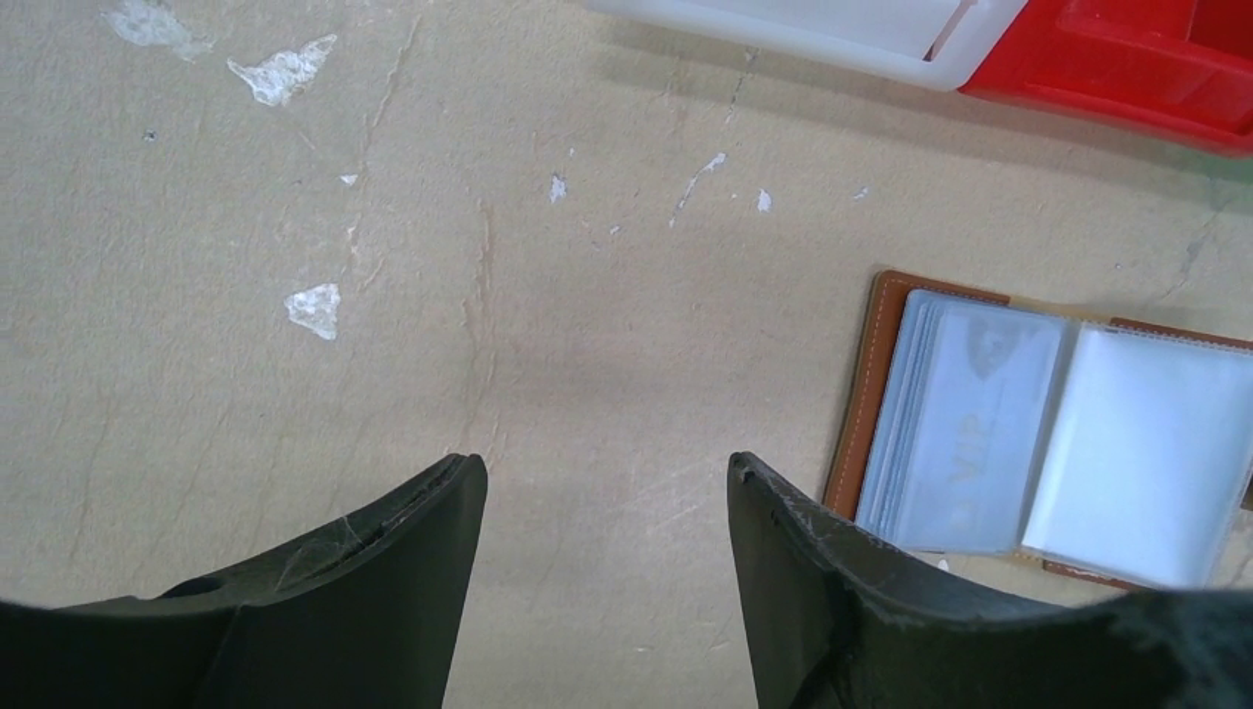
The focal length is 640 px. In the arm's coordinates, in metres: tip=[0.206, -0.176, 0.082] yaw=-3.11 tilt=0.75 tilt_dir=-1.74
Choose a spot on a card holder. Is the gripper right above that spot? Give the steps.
Card holder: at (1046, 443)
Where the gripper would land: (573, 413)
Offset right in the picture ≈ 0.182 m
Offset up in the picture ≈ -0.015 m
Picture right, in the arm's axes = (cos(yaw), sin(yaw)) = (cos(-3.11), sin(-3.11)) = (-1.000, -0.032)
Picture up, in the arm's axes = (-sin(yaw), cos(yaw)) = (0.032, -1.000)
Move = offset right × picture right + offset up × picture up = 0.182 × (-1.000, -0.032) + (-0.015) × (0.032, -1.000) = (-0.182, 0.009) m
Target = tip + move = (0.206, -0.176) + (-0.182, 0.009) = (0.024, -0.167) m
Distance to move = √((-0.182)² + 0.009²) = 0.182 m
Lined up (within 0.02 m)? 0.182 ≥ 0.02, so no
